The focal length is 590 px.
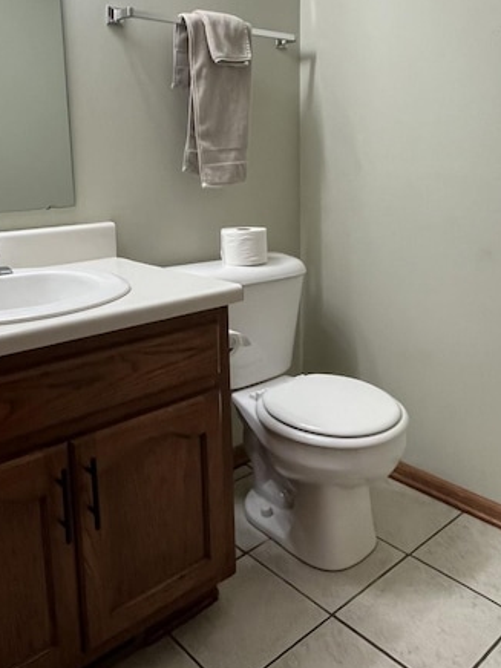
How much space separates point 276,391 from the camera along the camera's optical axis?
1.65 m

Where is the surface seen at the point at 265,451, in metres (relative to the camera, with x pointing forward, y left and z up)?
(1.69, -0.05, -0.31)

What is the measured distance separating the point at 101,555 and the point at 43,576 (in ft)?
0.35

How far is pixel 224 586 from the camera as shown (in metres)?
1.60

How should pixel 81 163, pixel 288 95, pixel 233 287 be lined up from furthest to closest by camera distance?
1. pixel 288 95
2. pixel 81 163
3. pixel 233 287

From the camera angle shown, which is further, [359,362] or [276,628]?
[359,362]

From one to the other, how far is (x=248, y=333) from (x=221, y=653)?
2.50 ft

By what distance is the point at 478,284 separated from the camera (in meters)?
1.68

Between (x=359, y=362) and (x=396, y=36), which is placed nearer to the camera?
(x=396, y=36)

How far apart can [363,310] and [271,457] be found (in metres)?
0.65

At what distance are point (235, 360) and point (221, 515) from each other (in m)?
0.49

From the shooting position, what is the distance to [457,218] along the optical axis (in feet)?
5.50

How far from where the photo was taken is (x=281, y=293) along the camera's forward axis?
175cm

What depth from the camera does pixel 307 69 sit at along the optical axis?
76.8 inches

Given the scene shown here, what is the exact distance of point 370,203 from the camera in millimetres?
1892

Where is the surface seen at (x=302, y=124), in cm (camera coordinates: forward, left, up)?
(203, -19, 75)

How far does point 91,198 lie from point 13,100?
313 millimetres

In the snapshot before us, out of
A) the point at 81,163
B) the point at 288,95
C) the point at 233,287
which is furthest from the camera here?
the point at 288,95

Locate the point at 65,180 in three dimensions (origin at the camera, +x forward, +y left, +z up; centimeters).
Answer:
(152, 48, 41)

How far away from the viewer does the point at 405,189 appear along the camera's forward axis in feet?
5.84

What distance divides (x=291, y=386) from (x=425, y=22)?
1.12 m

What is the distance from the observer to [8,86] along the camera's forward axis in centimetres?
137

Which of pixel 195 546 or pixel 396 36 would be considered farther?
pixel 396 36
